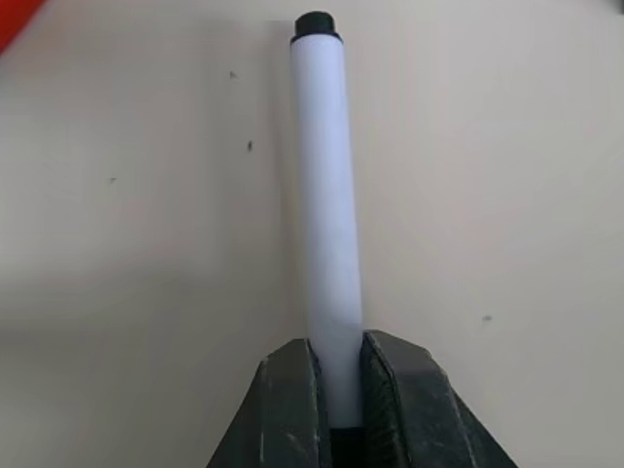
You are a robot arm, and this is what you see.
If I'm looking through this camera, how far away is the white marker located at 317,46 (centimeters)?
9.8 centimeters
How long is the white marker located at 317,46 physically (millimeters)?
66 millimeters
